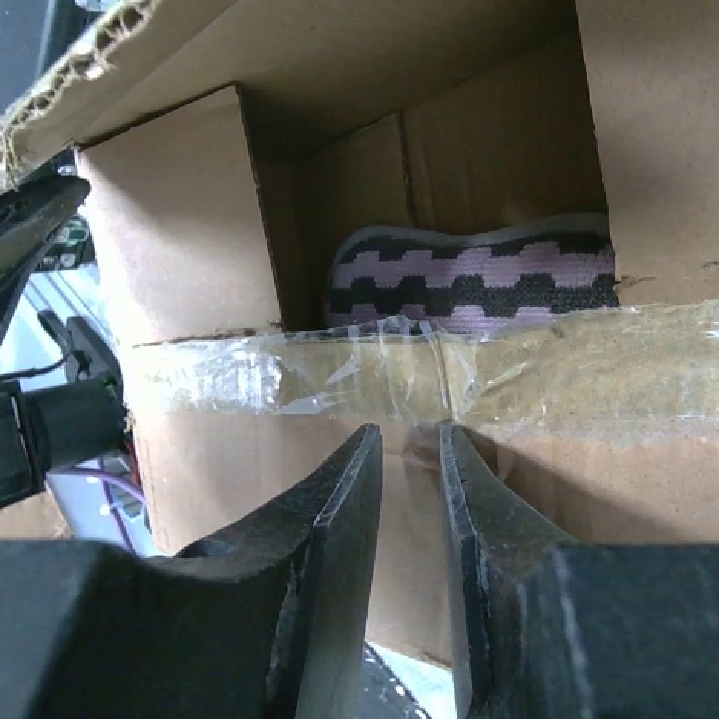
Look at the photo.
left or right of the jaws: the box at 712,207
Right.
